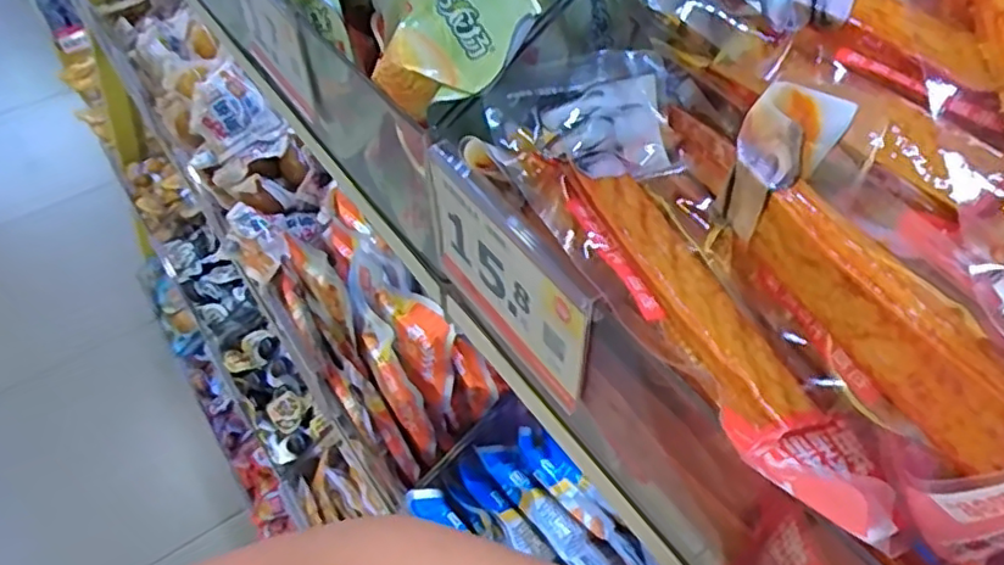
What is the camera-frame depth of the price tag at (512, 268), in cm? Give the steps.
Edges: (432, 150), (570, 412)
True span across the line of sight ≈ 11.1 cm
Span in pixels = √((570 - 432)² + (412 - 150)²) = 296 px
Focal length ≈ 720 px
Depth = focal length · true span / span in pixels = 720 · 11.1 / 296 = 27.0 cm
